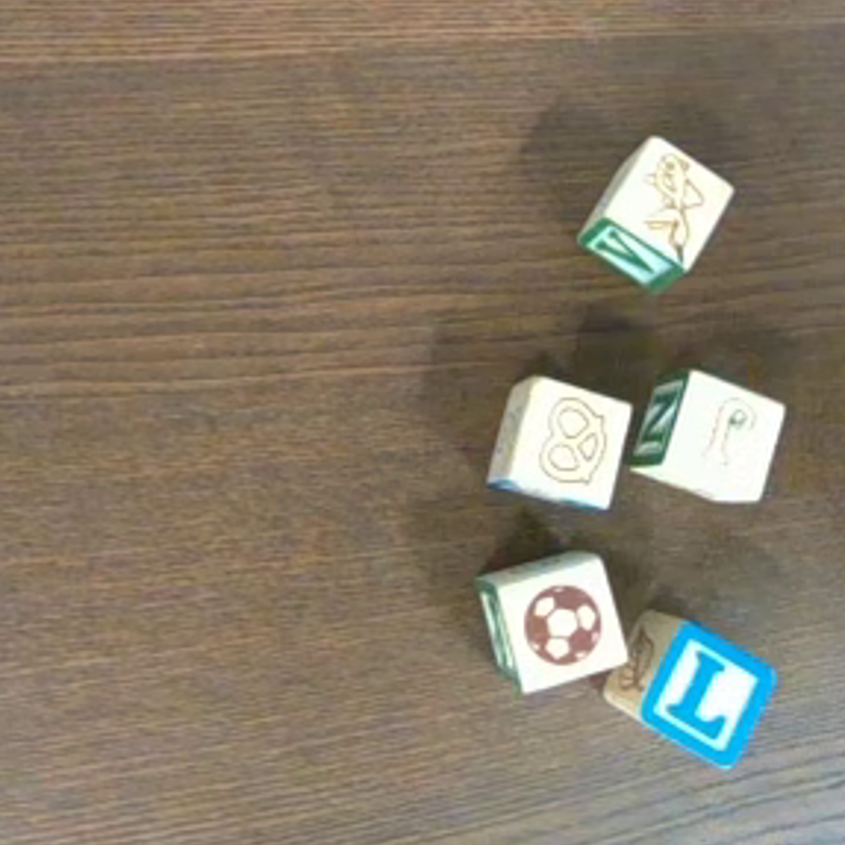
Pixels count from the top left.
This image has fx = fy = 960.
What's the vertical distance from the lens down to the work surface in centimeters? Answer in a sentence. The lens's height over the work surface is 29 cm.
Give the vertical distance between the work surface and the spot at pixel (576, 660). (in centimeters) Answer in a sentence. Measured up from the work surface, the spot at pixel (576, 660) is at 3 cm.
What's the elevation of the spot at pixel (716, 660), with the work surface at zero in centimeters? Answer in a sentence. Relative to the work surface, the height of the spot at pixel (716, 660) is 3 cm.
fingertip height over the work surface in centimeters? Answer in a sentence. The fingertips are 19 cm off the work surface.
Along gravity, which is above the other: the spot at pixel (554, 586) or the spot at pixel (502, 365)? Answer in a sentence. Of the spot at pixel (554, 586) and the spot at pixel (502, 365), the spot at pixel (554, 586) is higher.
